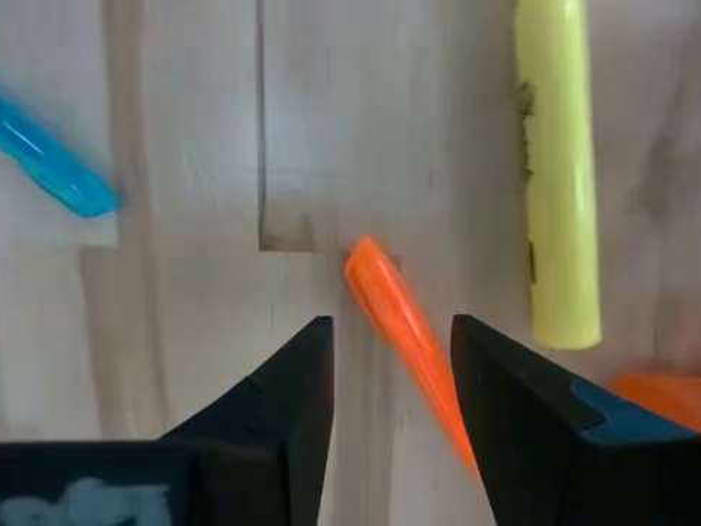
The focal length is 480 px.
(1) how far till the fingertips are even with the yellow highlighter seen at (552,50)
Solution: The forward distance from the fingertips along the gripper's pointing direction to the yellow highlighter seen at (552,50) is 0.032m.
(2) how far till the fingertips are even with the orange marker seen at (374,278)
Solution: The forward distance from the fingertips along the gripper's pointing direction to the orange marker seen at (374,278) is 0.030m.
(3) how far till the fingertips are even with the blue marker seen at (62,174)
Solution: The forward distance from the fingertips along the gripper's pointing direction to the blue marker seen at (62,174) is 0.037m.
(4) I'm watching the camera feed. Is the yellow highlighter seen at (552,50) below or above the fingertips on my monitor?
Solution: In the image, the yellow highlighter seen at (552,50) is above the fingertips.
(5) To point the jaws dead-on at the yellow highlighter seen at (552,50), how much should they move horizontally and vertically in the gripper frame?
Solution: In the gripper frame, pointing the fingers straight at the yellow highlighter seen at (552,50) calls for a shift of 0.038m to the right and 0.063m up.
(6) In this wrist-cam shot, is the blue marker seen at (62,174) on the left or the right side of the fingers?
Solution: Relative to the end effector, the blue marker seen at (62,174) falls on the left.
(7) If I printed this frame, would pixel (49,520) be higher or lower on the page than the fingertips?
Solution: In the frame, pixel (49,520) appears lower than the fingertips.
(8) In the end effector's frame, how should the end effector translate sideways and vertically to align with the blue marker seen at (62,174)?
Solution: The in-plane displacement from the gripper axis to the blue marker seen at (62,174) amounts to 0.094m to the left and 0.031m up.
